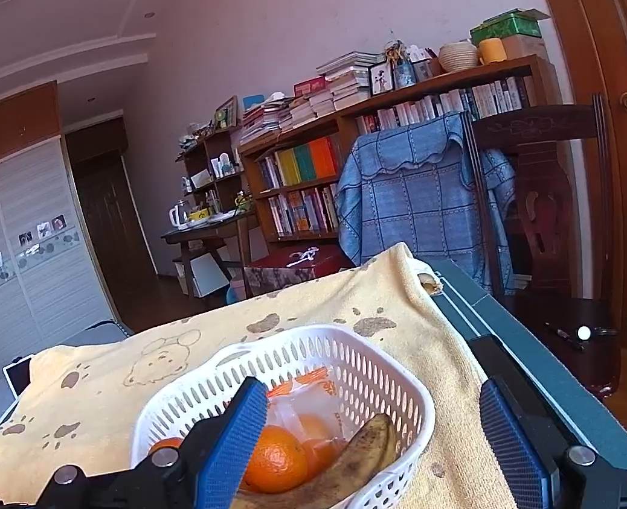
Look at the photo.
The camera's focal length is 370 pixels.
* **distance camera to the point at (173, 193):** 3813 millimetres
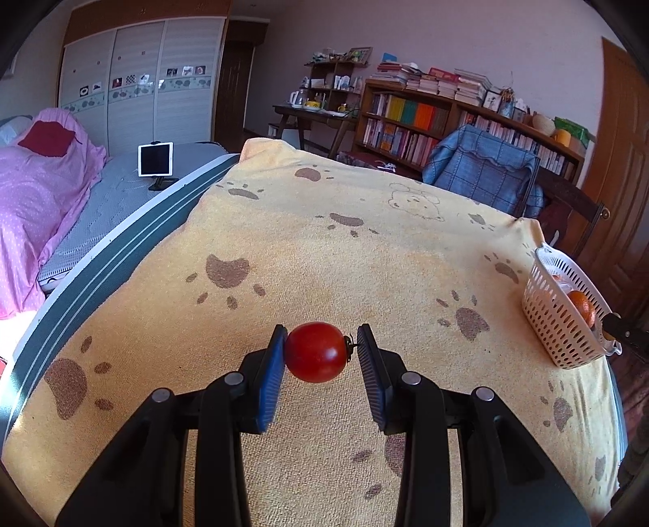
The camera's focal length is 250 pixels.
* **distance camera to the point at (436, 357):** 177 millimetres
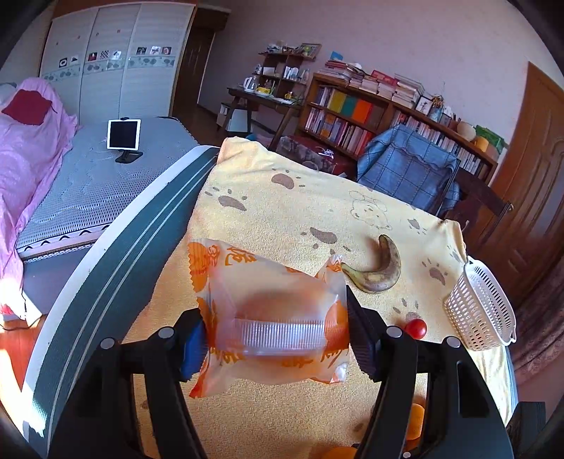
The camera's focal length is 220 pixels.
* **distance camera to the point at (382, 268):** 269 millimetres
